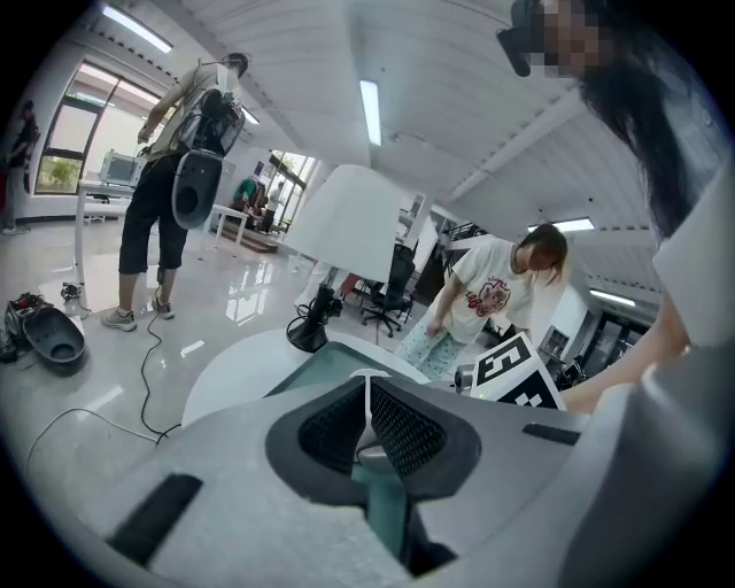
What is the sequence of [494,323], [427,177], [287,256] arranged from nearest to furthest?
[427,177] → [287,256] → [494,323]

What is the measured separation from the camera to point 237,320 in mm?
1281

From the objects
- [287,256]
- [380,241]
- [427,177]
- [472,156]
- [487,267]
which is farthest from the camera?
[287,256]

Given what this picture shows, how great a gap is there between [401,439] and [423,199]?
417.8 cm

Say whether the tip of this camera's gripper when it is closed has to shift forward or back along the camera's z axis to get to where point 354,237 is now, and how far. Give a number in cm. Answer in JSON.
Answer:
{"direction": "forward", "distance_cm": 14.2}

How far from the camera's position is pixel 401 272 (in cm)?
208.1

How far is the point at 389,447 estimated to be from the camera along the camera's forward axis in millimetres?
77

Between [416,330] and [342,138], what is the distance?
12.099 feet

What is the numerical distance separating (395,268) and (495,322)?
13.992 ft

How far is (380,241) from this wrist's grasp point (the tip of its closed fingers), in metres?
0.223

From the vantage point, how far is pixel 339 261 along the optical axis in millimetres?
246

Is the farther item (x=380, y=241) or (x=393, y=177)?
(x=393, y=177)

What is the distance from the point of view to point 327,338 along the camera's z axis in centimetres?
41.2

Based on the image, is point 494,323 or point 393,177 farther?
point 494,323

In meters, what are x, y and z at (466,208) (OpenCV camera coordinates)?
(2.231, -1.907, 3.373)

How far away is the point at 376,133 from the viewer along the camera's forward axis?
189.7 cm

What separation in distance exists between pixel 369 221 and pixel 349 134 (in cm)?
359.4

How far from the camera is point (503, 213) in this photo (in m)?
2.771

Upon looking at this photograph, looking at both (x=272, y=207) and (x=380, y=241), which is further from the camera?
(x=272, y=207)

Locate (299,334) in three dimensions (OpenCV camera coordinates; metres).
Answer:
(-0.146, 0.090, 0.353)

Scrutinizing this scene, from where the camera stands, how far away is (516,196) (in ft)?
6.993

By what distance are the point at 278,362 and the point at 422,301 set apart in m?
4.466

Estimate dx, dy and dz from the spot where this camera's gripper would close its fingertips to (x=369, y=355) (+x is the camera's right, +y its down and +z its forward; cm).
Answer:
(-0.4, 10.5, 31.6)

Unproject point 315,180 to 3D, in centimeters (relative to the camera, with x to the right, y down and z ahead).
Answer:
(-147.5, -317.3, 430.1)

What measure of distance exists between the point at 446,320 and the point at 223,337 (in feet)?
5.101

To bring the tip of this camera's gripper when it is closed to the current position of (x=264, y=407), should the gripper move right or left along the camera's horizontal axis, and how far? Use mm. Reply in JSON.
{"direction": "left", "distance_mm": 53}

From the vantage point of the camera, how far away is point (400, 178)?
3339 millimetres
